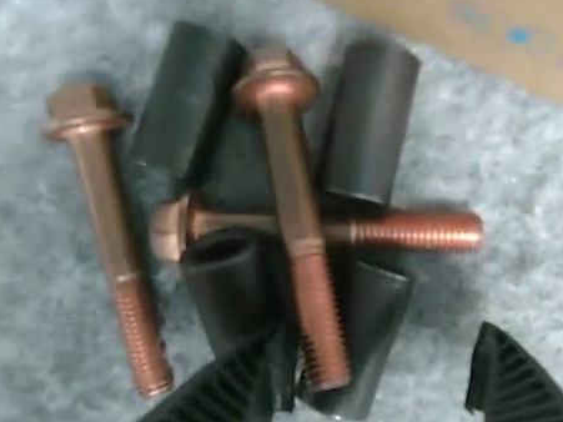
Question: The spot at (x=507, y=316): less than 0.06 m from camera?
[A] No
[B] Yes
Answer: A

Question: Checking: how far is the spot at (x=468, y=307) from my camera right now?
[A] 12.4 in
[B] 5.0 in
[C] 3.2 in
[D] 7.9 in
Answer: B

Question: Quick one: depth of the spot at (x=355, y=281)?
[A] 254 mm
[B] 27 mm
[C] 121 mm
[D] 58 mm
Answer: C

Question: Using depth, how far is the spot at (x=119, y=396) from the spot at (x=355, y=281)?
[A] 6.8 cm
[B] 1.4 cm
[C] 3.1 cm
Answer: A

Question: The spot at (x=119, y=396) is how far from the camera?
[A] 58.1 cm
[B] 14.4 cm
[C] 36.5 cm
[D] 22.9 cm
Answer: B

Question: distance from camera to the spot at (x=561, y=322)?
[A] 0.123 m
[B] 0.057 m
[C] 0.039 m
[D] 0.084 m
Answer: A

